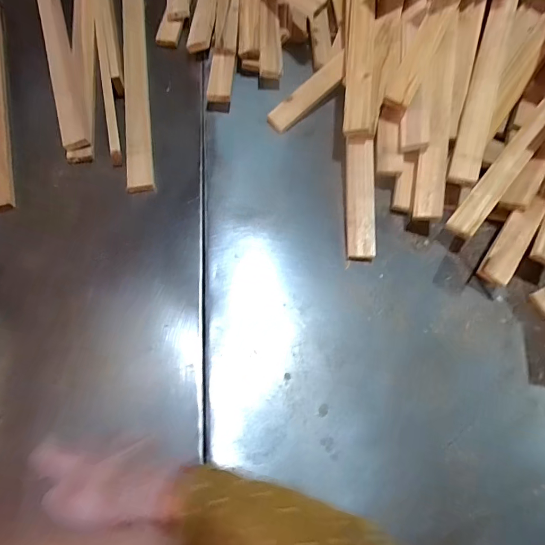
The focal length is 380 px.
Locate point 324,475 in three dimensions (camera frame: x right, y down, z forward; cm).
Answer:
(6.3, 24.8, 45.7)

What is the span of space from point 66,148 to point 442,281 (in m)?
0.62

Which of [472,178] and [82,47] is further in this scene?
[82,47]

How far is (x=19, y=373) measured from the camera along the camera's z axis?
491 mm

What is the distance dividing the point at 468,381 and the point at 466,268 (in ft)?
0.57

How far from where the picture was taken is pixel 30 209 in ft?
1.84

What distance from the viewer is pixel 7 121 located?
0.61 metres

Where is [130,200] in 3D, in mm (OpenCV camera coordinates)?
(-227, -114, 590)

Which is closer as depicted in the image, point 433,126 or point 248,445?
point 248,445

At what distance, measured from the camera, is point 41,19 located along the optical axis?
682 mm

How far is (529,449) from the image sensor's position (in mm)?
495

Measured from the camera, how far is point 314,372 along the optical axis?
50.7cm

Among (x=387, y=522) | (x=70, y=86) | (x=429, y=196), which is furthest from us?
(x=70, y=86)

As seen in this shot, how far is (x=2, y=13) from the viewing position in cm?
68.7

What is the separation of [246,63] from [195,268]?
0.39 metres

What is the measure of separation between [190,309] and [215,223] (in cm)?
14.1

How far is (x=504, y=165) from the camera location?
0.59 meters

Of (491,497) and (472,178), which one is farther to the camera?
(472,178)

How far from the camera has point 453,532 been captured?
1.463 ft

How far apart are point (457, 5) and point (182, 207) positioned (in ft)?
1.78

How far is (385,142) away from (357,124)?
0.06 meters

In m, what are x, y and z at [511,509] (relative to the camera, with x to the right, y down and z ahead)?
(0.292, 0.291, 0.467)

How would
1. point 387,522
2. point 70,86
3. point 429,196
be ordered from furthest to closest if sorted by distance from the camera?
point 70,86, point 429,196, point 387,522
